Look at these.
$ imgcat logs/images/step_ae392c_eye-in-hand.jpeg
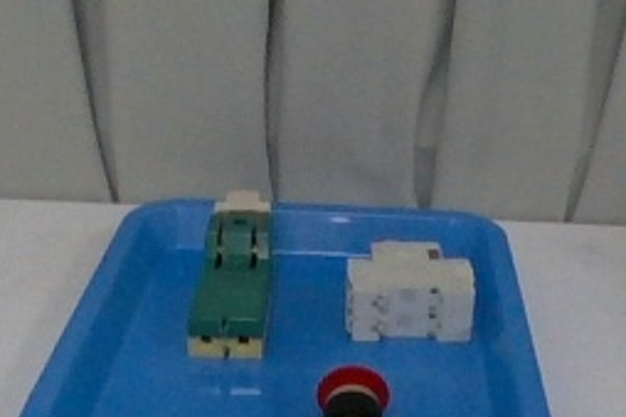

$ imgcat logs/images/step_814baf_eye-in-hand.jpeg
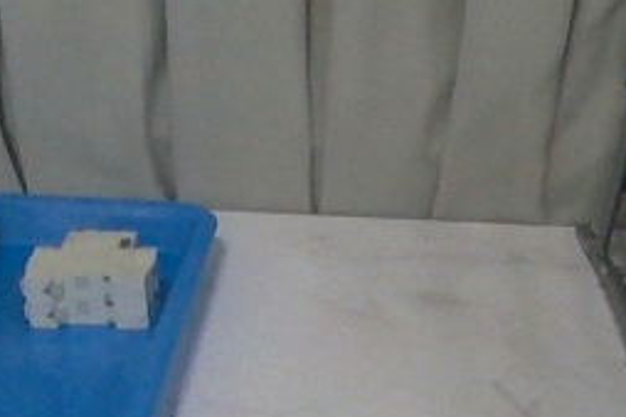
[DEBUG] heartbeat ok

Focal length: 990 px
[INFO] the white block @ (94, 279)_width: 81 millimetres.
